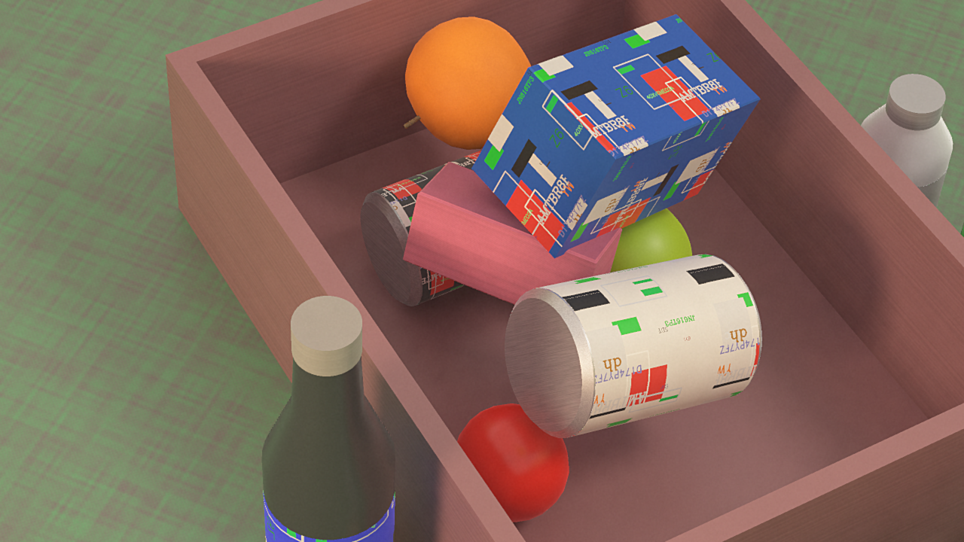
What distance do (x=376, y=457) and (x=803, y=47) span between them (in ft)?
1.717

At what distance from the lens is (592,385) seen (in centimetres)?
110.0

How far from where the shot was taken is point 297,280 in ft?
3.826

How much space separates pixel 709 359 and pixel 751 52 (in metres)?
0.214

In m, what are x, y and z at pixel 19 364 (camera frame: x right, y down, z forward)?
(-0.248, 0.050, 1.246)

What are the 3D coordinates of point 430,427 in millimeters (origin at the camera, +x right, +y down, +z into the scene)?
(-24, 73, 1079)

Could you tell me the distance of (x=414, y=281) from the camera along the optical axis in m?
1.241

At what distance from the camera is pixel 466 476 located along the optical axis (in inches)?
41.81

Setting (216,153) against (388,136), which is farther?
(388,136)

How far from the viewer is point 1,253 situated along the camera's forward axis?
1297mm

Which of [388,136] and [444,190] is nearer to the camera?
[444,190]

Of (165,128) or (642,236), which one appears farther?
(165,128)

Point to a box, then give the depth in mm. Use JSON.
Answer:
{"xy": [613, 133], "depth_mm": 1124}

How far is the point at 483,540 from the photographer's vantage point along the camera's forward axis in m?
1.052

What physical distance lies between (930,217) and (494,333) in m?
0.246

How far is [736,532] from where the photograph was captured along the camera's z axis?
1.047 m

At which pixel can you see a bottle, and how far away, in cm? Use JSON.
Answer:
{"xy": [328, 439], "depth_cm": 100.6}

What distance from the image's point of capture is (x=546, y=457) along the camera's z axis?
1.152 meters

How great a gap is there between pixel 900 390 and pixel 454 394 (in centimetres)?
24.1
